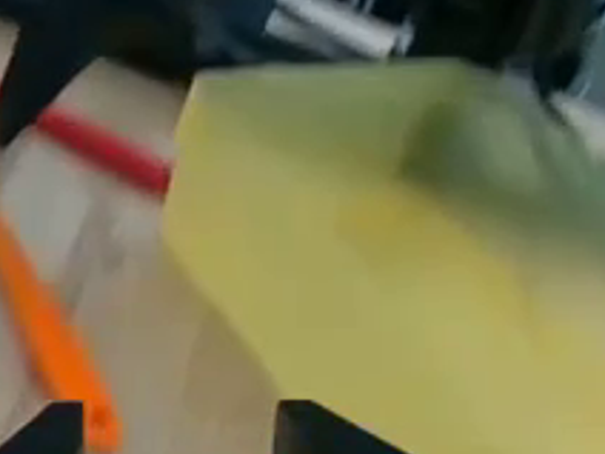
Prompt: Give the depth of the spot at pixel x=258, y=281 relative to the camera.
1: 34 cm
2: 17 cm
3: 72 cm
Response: 1: 34 cm

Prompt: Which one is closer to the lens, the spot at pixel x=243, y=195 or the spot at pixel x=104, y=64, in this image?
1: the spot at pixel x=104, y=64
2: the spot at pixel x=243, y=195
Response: 2: the spot at pixel x=243, y=195

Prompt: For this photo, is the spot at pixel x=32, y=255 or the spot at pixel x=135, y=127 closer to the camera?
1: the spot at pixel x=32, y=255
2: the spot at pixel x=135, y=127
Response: 1: the spot at pixel x=32, y=255

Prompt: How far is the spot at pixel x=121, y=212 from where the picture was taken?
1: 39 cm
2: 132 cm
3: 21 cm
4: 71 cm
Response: 1: 39 cm

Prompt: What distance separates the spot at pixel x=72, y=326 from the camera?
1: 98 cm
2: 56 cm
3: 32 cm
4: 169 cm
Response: 3: 32 cm

